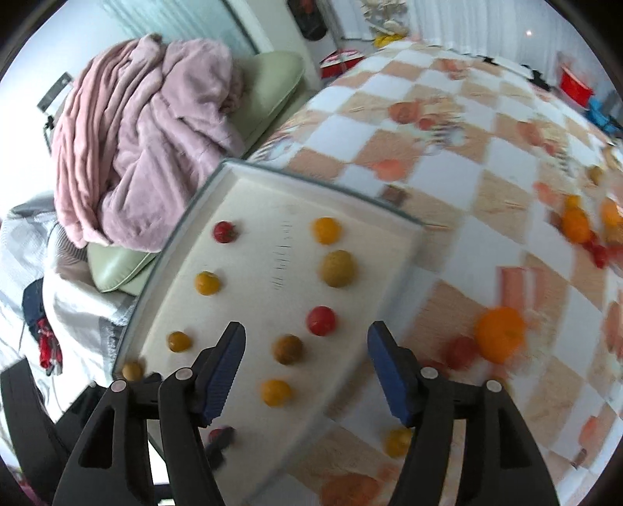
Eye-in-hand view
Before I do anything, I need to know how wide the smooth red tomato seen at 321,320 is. Roughly 2.1 cm
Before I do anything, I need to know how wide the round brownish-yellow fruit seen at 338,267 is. Roughly 2.6 cm
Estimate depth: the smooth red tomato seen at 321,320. Roughly 16.3 cm
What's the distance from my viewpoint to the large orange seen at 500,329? Roughly 10.8 cm
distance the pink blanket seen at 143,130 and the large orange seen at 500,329 Roughly 66.6 cm
